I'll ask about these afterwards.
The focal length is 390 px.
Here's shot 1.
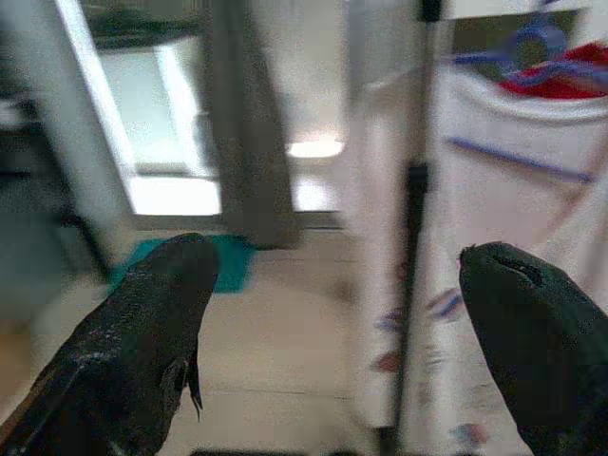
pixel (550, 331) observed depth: 7 cm
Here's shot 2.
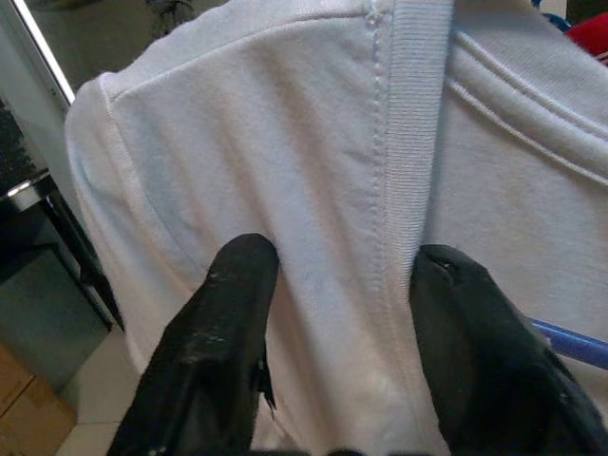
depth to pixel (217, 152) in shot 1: 115 cm
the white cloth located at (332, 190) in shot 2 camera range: 10 cm
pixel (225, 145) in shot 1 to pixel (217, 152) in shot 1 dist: 3 cm
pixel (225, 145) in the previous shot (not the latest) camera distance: 114 cm
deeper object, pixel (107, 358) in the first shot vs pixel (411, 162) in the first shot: Pixel (411, 162) in the first shot
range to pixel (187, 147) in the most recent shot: 11 cm
